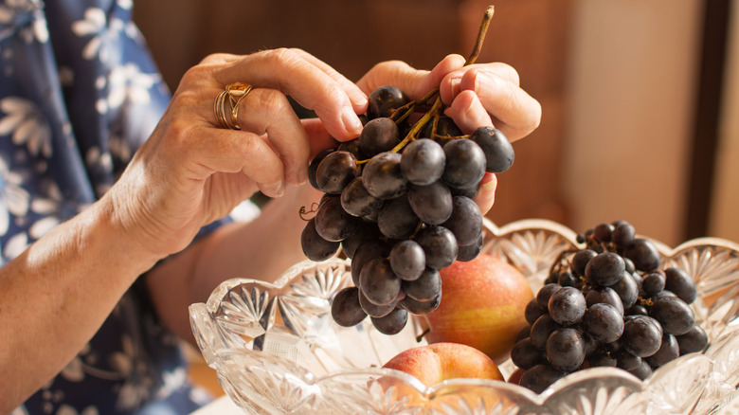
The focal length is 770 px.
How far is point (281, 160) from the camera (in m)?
0.433
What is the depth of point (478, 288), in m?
0.461
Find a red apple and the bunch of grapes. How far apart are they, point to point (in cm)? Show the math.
Red apple: at (444, 363), depth ≈ 40.7 cm
Bunch of grapes: at (400, 206), depth ≈ 35.3 cm
Offset across the image ≈ 8.7 cm
Depth offset = 40.7 − 35.3 = 5.4 cm
Total distance = √(offset across the image² + depth offset²) = √(8.7² + 5.4²) = 10.2 cm
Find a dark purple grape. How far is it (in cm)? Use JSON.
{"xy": [540, 377], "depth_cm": 38.4}
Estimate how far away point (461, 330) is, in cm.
45.3
